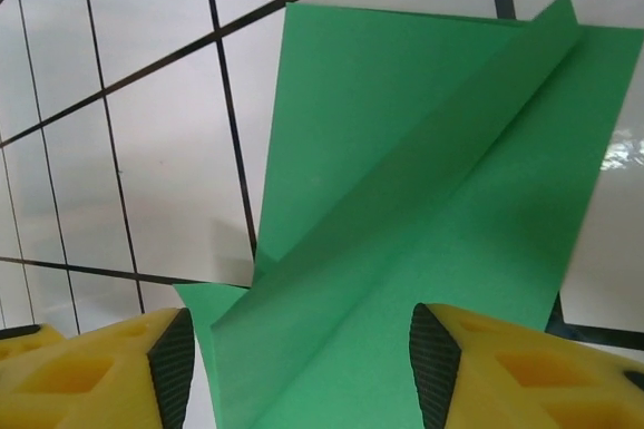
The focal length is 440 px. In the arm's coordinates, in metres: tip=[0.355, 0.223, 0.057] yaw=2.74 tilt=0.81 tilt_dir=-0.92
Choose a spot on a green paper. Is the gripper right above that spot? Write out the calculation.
Green paper: at (405, 206)
Going straight down, the gripper lands at: (404, 274)
Error right in the picture ≈ 0.004 m
Error up in the picture ≈ 0.021 m
Picture right, in the arm's axes = (cos(yaw), sin(yaw)) = (cos(2.74), sin(2.74)) = (-0.920, 0.391)
Picture up, in the arm's axes = (-sin(yaw), cos(yaw)) = (-0.391, -0.920)
Move = error right × picture right + error up × picture up = 0.004 × (-0.920, 0.391) + 0.021 × (-0.391, -0.920) = (-0.012, -0.018) m
Target = tip + move = (0.355, 0.223) + (-0.012, -0.018) = (0.343, 0.205) m
Distance to move = √((-0.012)² + (-0.018)²) = 0.022 m
Lined up (within 0.02 m)? 0.022 ≥ 0.02, so no
